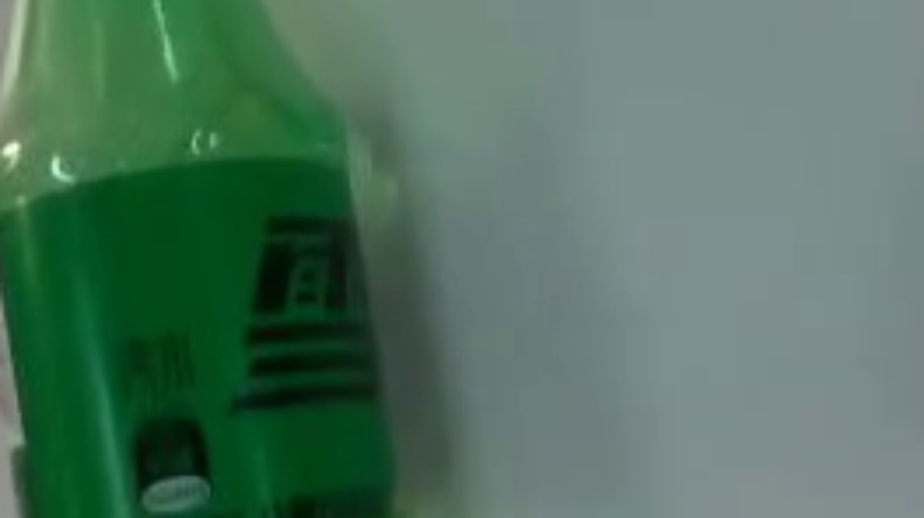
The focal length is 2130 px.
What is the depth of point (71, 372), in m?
0.323
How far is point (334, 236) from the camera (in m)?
0.344
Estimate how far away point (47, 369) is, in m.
0.325
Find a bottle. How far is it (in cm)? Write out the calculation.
Position in the image: (159, 190)
Edges: (5, 326), (361, 274)
Size in pixels = sqrt((361 - 5)^2 + (326 - 274)^2) = 360 px
Actual size: about 5.4 cm
Distance from the camera = focal length * actual size / size in pixels = 2130 * 5.4 / 360 = 31.9 cm
